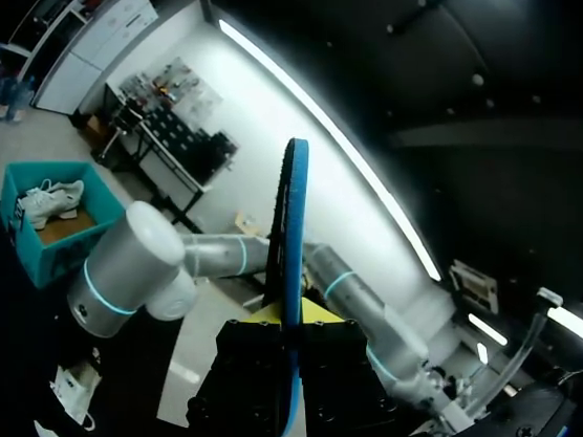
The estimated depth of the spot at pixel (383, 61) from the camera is 6.4 feet.
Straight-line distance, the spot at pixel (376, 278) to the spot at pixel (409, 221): 4.2 feet.
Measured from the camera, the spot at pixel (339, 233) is 11.4 feet away.
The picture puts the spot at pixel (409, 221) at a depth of 10.3 feet.
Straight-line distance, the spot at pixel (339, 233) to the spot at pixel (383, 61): 8.5 feet.
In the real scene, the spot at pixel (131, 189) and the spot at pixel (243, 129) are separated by 5.8 feet, point to point.
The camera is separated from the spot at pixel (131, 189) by 7.8 feet.
